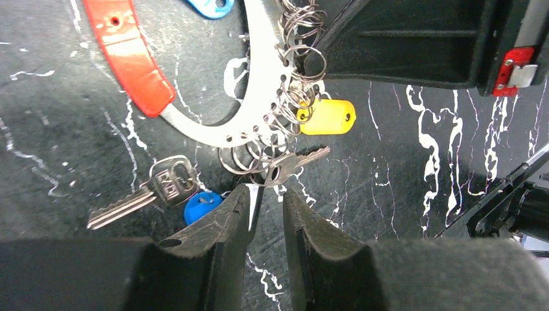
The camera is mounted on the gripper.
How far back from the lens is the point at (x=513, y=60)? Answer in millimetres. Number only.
101

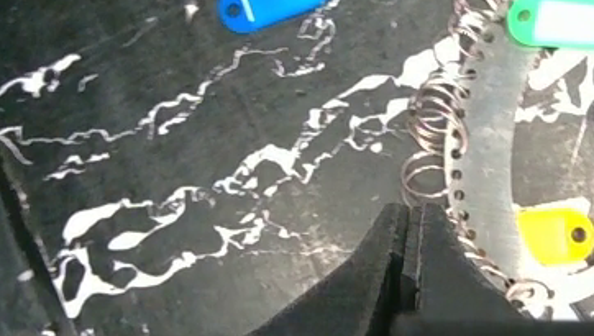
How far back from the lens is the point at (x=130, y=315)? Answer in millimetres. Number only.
314

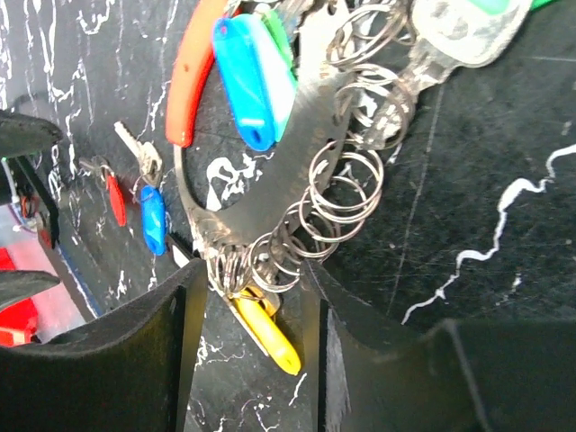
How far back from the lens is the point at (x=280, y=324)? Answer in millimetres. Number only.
185

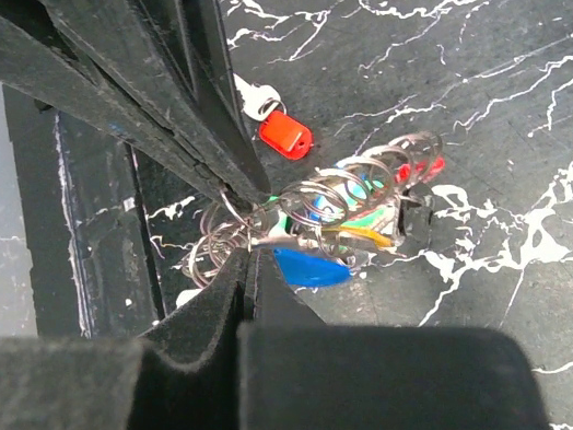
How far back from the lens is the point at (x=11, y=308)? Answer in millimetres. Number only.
401

